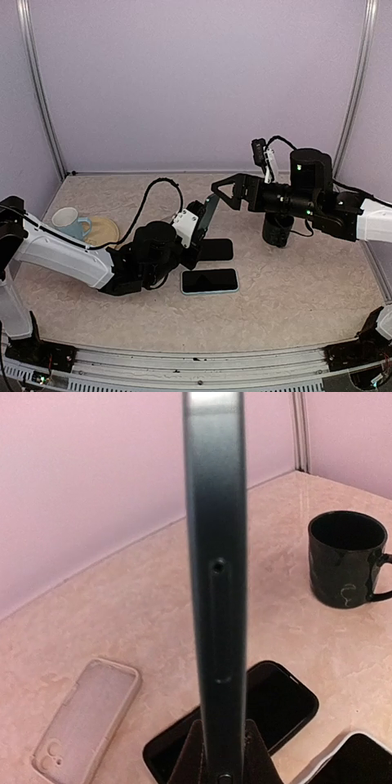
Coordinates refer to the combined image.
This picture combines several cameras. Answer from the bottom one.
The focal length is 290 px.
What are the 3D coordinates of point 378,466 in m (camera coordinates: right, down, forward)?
(0.405, -0.276, 0.517)

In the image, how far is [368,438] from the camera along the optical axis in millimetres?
504

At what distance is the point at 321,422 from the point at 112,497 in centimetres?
53.3

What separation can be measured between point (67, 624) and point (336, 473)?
2.261 ft

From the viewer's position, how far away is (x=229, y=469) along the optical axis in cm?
4.4

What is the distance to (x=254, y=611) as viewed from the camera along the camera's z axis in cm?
33.4

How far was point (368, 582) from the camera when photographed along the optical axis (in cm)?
27.1

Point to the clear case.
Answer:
(86,719)

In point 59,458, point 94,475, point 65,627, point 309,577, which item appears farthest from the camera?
point 94,475

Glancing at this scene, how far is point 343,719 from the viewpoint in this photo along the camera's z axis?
0.686 ft

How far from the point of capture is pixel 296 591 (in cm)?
34.3

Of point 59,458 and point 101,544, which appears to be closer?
point 59,458

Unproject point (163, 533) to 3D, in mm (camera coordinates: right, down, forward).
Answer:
(-63, -101, 534)

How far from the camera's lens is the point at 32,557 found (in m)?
0.474

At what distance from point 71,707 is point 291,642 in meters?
0.252

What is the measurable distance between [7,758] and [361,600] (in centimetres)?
44.6

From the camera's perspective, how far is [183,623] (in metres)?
0.346

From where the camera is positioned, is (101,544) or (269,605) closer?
(269,605)
